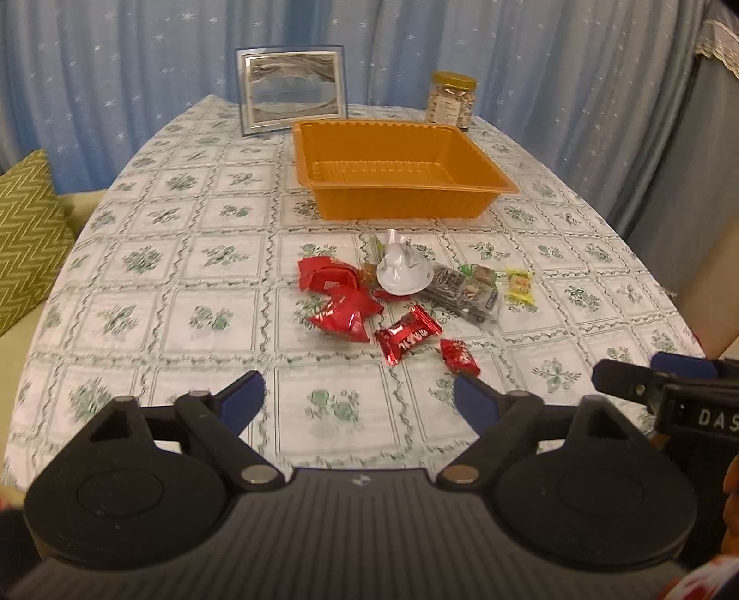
Prompt: camera to the spot at pixel (249, 185) distance pls
Roughly is fine.
Response: roughly 17 in

Prompt: Can you tell me which is farther away, the spot at pixel (220, 226) or the spot at pixel (592, 142)?
Response: the spot at pixel (592, 142)

Prompt: how far between the spot at pixel (264, 142) and the spot at pixel (283, 181)
Roughly is fine.
Response: roughly 6 in

Prompt: Distance, the spot at pixel (508, 289) to the spot at pixel (143, 387)? Roughly is fine.
Response: roughly 14 in

Prompt: the spot at pixel (283, 181) vs the spot at pixel (143, 387), which is further away
Response: the spot at pixel (283, 181)

Prompt: What's the straight distance from the spot at pixel (220, 226) over to the spot at pixel (592, 142)? Roughly is fine.
Response: roughly 54 in

Prompt: Estimate depth: the spot at pixel (264, 142). Roughly is fine.
Response: roughly 21 in

Prompt: the depth at the spot at pixel (508, 289)? Roughly is fine.
Response: roughly 13 in

